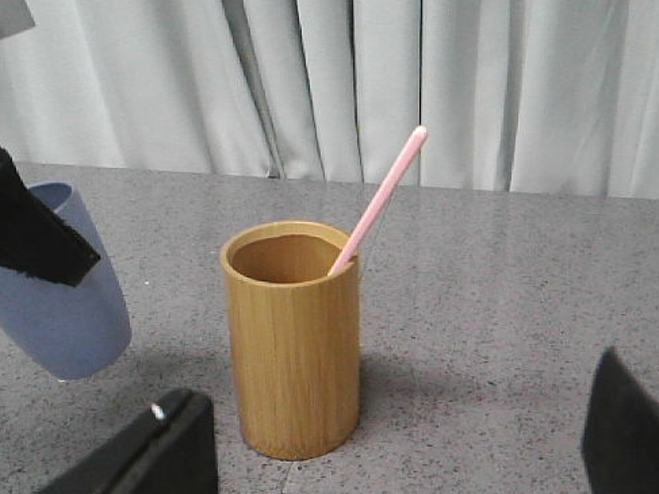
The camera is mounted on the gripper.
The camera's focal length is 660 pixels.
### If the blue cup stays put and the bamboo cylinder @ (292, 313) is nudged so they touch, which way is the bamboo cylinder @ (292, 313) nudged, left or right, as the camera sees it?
Left.

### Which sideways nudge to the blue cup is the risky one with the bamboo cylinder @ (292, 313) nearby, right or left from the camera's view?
Right.

